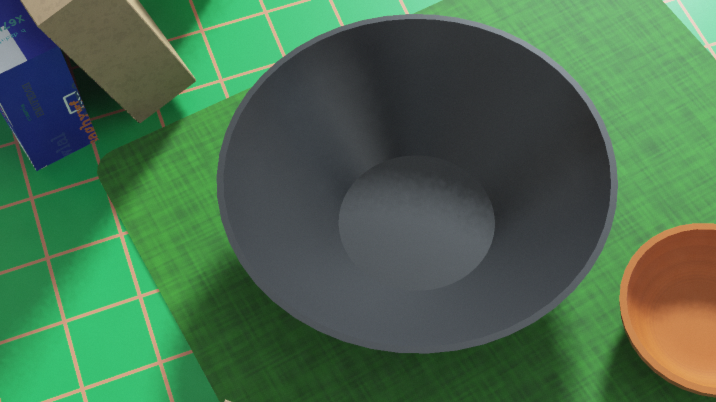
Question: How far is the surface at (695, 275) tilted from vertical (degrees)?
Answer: Approx. 72°

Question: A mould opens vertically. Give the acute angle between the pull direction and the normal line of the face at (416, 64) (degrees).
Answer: Approx. 44°

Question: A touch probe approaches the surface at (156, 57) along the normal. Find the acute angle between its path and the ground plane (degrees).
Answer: Approx. 0°

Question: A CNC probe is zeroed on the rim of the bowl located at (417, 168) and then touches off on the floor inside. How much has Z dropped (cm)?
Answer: Approx. 4.3 cm

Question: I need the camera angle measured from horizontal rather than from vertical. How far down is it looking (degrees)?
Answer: Approx. 59°

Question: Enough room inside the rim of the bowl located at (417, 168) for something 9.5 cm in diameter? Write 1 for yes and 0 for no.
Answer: 1

